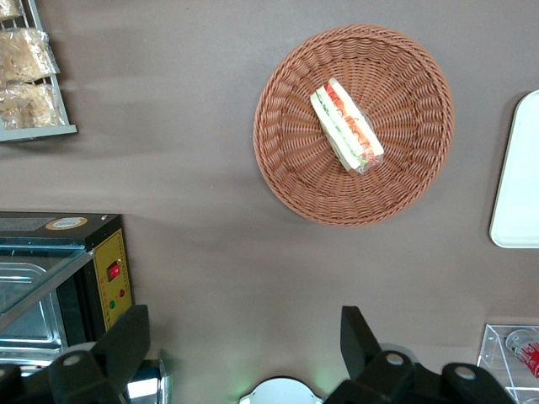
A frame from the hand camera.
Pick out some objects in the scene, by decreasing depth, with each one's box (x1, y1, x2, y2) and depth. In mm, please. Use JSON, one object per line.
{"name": "clear plastic bin", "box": [478, 324, 539, 404], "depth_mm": 651}
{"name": "white tray", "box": [490, 90, 539, 248], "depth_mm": 566}
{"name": "packaged bread", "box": [0, 83, 65, 129], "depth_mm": 512}
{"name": "round wicker basket", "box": [253, 25, 454, 226], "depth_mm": 504}
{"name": "gray metal rack", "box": [0, 0, 77, 142], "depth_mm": 498}
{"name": "packaged bread", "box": [0, 28, 59, 83], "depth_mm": 492}
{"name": "wrapped sandwich", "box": [310, 78, 384, 175], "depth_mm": 438}
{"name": "black yellow toaster oven", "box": [0, 212, 133, 374], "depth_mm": 429}

